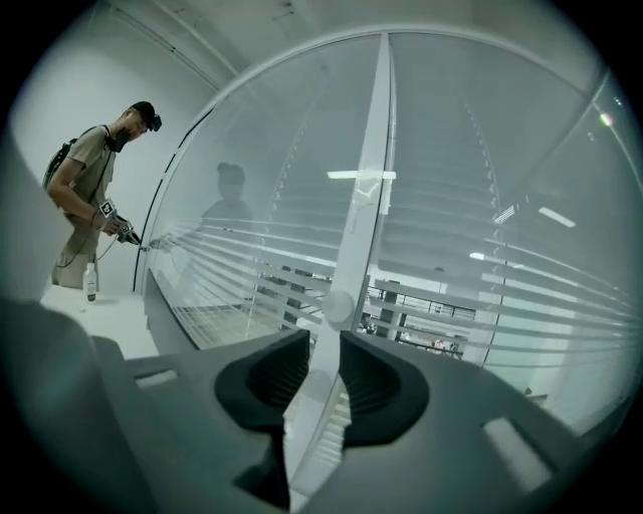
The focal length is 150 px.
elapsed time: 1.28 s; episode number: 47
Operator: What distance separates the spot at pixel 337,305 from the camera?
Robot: about 14.8 centimetres
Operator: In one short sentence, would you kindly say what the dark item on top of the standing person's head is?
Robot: It is a cap.
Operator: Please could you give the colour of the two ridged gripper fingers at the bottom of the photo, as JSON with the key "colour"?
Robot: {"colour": "black"}
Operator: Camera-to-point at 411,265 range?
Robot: about 16.1 centimetres
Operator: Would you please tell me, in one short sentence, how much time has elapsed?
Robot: The elapsed time is 1.28 s.
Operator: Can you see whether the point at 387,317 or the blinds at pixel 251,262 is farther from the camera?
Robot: the blinds at pixel 251,262
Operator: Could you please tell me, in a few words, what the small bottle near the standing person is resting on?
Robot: On a white surface
